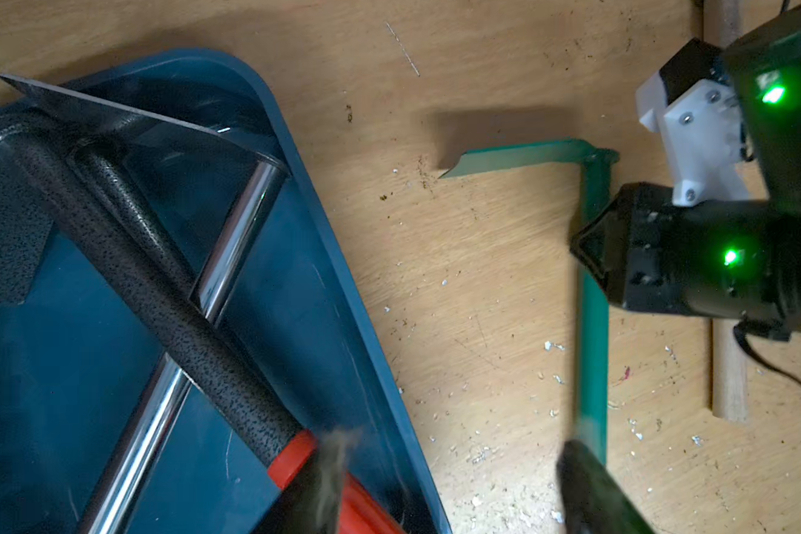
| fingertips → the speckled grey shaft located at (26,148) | 27.6cm |
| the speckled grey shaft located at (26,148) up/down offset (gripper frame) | up 2.4cm |
